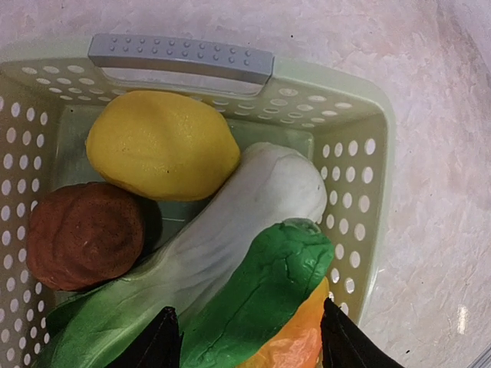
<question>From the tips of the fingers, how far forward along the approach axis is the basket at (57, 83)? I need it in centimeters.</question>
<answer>About 7.0 centimeters.</answer>
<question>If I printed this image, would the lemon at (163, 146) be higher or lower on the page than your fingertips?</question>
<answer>The lemon at (163, 146) is higher in the image.</answer>
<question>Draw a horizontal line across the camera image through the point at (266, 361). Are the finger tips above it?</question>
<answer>Yes.</answer>
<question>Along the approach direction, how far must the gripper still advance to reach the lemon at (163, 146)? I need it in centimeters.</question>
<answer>The lemon at (163, 146): 5.4 centimeters.</answer>
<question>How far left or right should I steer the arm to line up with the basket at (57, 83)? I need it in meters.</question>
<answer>Close to 0.107 meters left.</answer>
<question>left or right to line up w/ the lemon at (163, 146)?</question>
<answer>Looks like left.</answer>
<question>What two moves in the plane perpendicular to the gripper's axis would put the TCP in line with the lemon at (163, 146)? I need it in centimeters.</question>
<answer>It's 3.9 centimeters left and 5.0 centimeters up.</answer>
